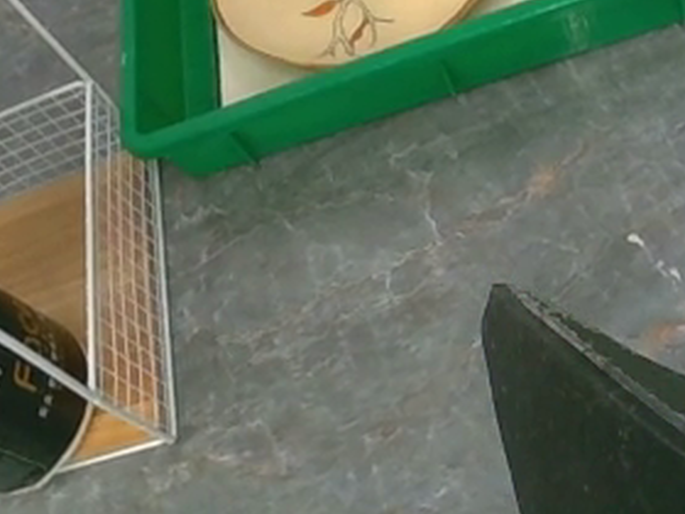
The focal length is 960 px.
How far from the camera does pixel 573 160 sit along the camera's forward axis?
0.507m

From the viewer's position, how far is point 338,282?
1.720 ft

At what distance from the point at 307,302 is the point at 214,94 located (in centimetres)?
16.5

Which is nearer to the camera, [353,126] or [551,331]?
[551,331]

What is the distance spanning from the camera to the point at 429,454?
18.46 inches

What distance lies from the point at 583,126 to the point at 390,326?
0.146 meters

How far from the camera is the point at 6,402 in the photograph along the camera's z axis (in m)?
0.461

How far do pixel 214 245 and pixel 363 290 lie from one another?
101 millimetres

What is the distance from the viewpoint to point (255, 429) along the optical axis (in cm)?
50.4

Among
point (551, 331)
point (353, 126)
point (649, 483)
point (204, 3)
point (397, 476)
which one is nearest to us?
point (649, 483)

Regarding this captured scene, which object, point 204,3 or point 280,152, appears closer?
point 280,152

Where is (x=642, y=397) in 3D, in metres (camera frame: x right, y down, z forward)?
(0.030, 0.014, 0.101)

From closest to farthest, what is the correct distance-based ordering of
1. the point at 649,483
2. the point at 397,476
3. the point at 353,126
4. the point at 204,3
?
the point at 649,483 < the point at 397,476 < the point at 353,126 < the point at 204,3

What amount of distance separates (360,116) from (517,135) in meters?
0.088

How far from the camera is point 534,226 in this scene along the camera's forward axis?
0.499 m

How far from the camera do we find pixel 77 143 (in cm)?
63.6

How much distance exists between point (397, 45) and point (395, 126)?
0.046 m

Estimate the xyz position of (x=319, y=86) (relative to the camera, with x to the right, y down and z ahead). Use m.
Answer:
(-0.013, -0.091, 0.506)

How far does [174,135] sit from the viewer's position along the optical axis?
1.728 ft

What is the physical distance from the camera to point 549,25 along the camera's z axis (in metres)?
0.495

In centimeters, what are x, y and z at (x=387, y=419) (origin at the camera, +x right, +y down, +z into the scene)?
(2.1, 7.9, 48.3)

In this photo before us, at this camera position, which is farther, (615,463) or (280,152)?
(280,152)

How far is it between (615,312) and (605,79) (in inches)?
5.20
